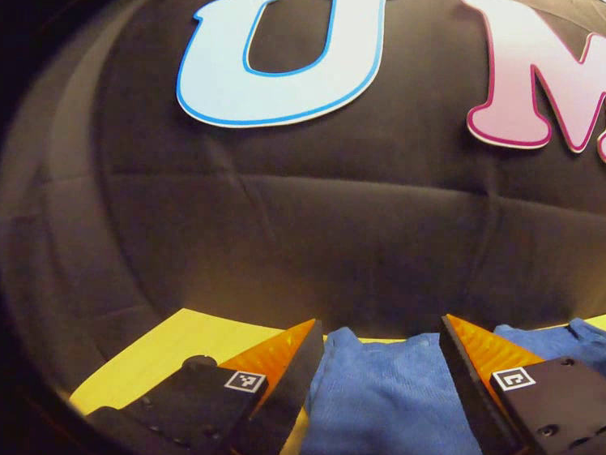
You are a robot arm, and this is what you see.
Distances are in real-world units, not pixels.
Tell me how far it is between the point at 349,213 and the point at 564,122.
about 31.6 cm
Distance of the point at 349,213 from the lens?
about 29.5 cm
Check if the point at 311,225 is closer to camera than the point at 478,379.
no
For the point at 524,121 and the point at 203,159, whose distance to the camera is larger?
the point at 203,159
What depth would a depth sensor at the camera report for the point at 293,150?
about 29.2 cm
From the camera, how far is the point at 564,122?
about 17.0 cm
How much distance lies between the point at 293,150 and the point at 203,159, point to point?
about 13.3 cm
